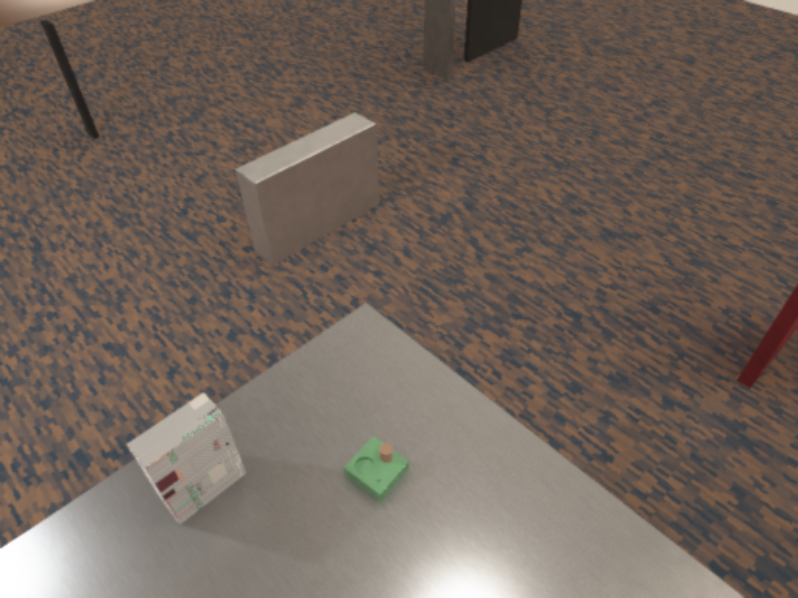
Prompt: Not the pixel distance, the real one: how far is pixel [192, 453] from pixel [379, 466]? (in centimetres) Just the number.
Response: 32.4

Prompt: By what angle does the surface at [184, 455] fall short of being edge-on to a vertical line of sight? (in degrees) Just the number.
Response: 0

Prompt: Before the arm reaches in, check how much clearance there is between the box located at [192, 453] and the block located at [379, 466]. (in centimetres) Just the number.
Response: 18.1

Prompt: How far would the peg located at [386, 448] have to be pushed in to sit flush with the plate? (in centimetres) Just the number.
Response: 2.8

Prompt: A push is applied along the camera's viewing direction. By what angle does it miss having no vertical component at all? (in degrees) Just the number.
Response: 46

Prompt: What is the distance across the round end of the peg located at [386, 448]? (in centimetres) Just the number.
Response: 2.4

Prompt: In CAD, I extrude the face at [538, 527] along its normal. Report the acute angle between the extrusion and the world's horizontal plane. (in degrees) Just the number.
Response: 90

